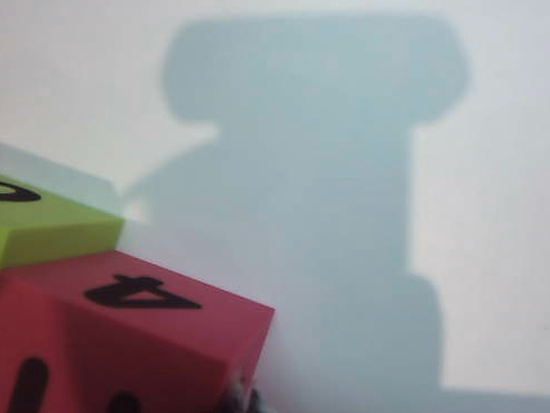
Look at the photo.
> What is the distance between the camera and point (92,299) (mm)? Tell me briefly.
From the lens, point (92,299) is about 103 mm away.
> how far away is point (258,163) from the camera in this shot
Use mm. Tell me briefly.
Seen from the camera, point (258,163) lies at a depth of 143 mm.
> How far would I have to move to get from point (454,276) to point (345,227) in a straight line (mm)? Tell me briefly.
Measured point to point, point (454,276) and point (345,227) are 31 mm apart.
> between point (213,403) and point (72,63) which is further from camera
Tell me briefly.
Of point (213,403) and point (72,63), the more distant from the viewpoint is point (72,63).
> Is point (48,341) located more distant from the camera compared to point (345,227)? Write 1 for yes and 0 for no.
0
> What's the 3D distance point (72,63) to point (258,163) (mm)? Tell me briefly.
The estimated distance from point (258,163) to point (72,63) is 64 mm.
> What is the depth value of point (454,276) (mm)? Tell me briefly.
The depth of point (454,276) is 133 mm.
